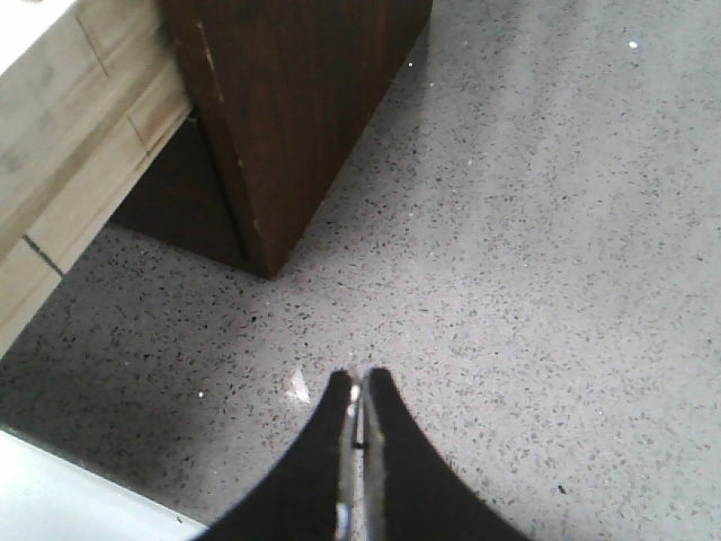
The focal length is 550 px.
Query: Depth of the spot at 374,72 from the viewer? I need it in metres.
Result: 0.336
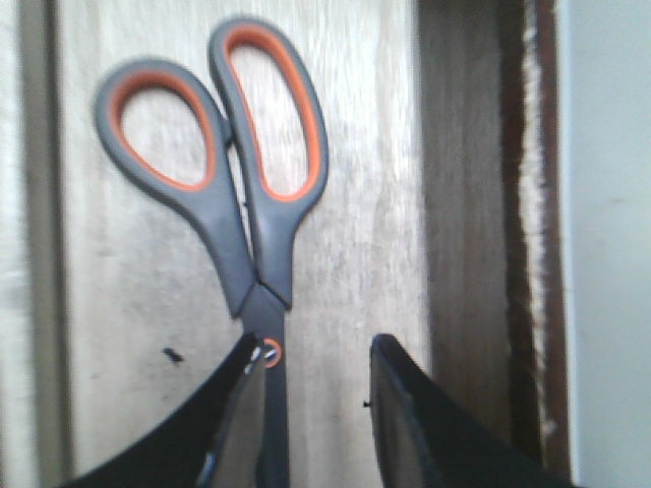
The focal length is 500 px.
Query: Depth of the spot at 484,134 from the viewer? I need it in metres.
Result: 0.218
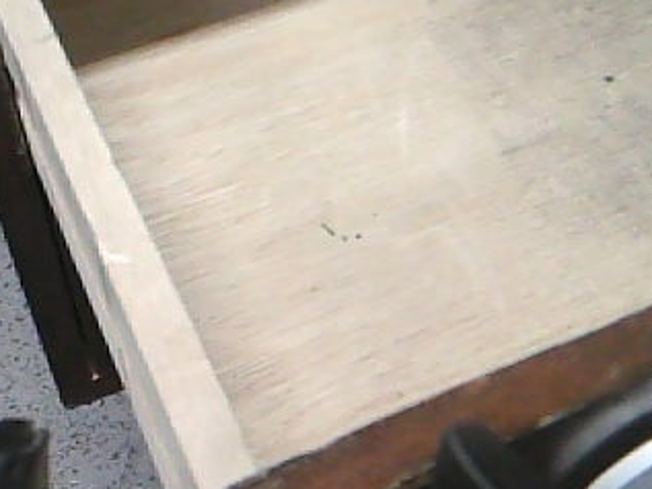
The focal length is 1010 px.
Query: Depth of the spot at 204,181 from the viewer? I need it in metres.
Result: 0.244
